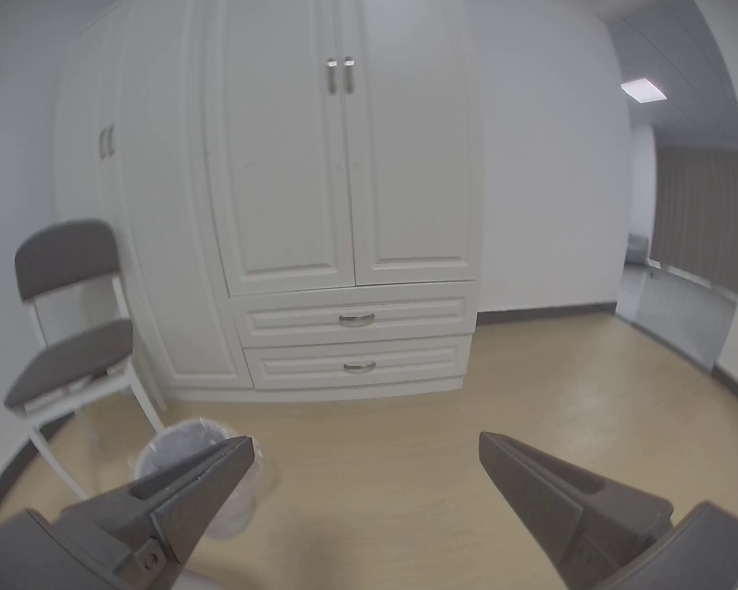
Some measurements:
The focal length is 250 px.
**Looking at this photo, is the surface at x=409, y=462 or the surface at x=238, y=353 farther from where the picture was taken?
Options: the surface at x=238, y=353 | the surface at x=409, y=462**
the surface at x=238, y=353

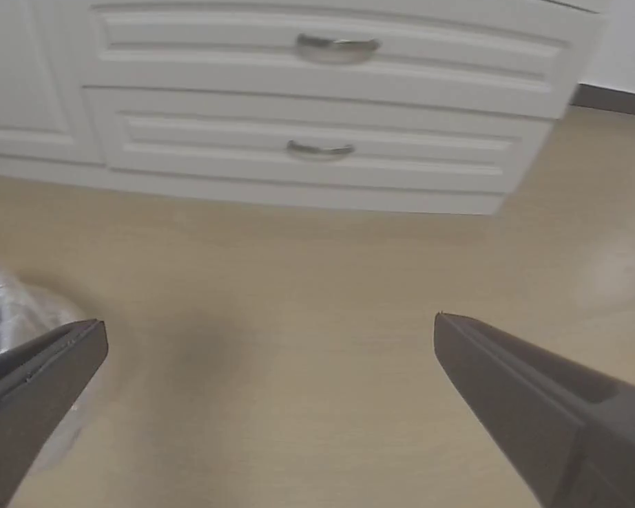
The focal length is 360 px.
**Looking at this photo, is the surface at x=573, y=67 or the surface at x=507, y=225 farther from where the picture was taken?
Options: the surface at x=573, y=67 | the surface at x=507, y=225**
the surface at x=507, y=225

